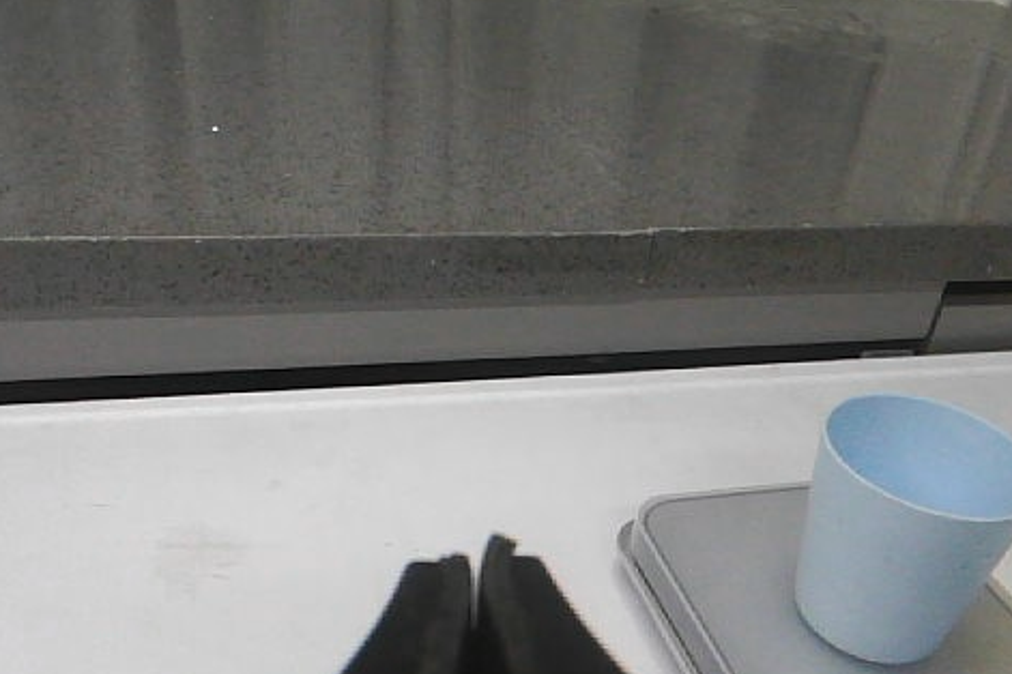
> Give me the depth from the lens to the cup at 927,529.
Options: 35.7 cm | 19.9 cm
35.7 cm
